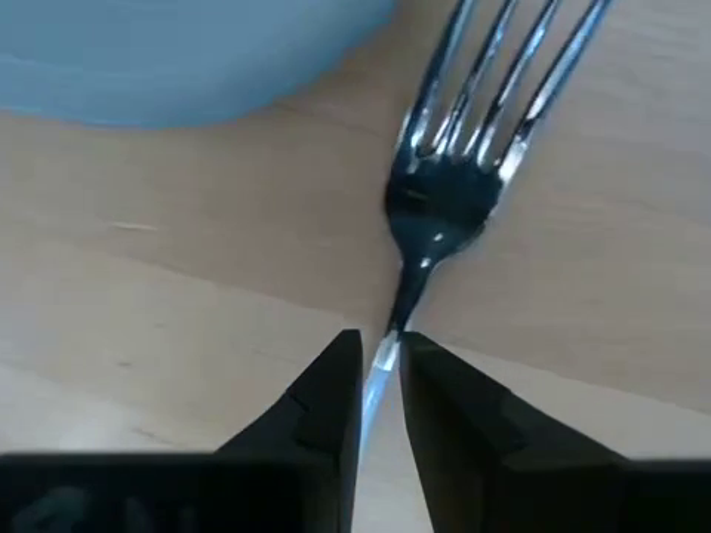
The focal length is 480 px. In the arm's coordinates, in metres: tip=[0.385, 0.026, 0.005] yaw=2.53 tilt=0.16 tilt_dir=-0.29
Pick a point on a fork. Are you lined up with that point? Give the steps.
Fork: pixel (462, 154)
Going straight down, the gripper lands at: (391, 328)
Offset right in the image ≈ 0.013 m
Offset up in the image ≈ 0.042 m
Image right, in the arm's axes = (cos(yaw), sin(yaw)) = (cos(2.53), sin(2.53)) = (-0.819, 0.574)
Image up, in the arm's axes = (-sin(yaw), cos(yaw)) = (-0.574, -0.819)
Move = offset right · image right + offset up · image up = 0.013 · (-0.819, 0.574) + 0.042 · (-0.574, -0.819) = (-0.035, -0.027) m
Goal = tip + move = (0.385, 0.026) + (-0.035, -0.027) = (0.350, -0.001) m
Distance to move = √((-0.035)² + (-0.027)²) = 0.044 m
Lined up (within 0.02 m)? 0.044 ≥ 0.02, so no
